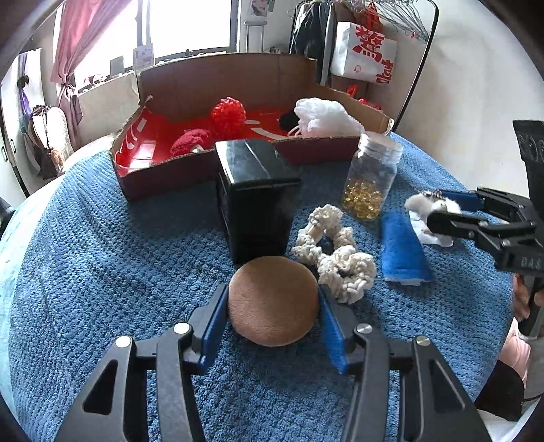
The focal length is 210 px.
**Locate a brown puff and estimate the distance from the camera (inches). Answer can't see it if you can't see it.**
273,301, 4.2 inches

